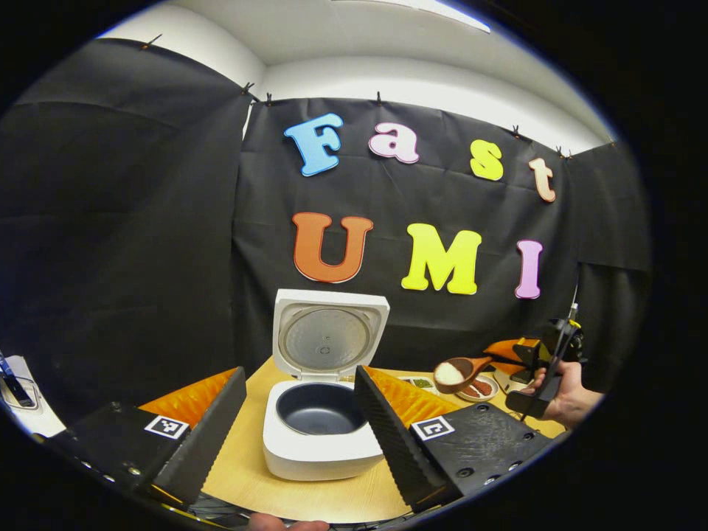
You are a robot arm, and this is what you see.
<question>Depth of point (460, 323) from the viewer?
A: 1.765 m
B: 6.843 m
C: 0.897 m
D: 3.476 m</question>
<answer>C: 0.897 m</answer>
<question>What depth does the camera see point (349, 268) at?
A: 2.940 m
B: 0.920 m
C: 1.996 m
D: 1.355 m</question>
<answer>B: 0.920 m</answer>
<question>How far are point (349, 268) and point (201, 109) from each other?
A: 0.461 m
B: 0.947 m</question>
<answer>B: 0.947 m</answer>
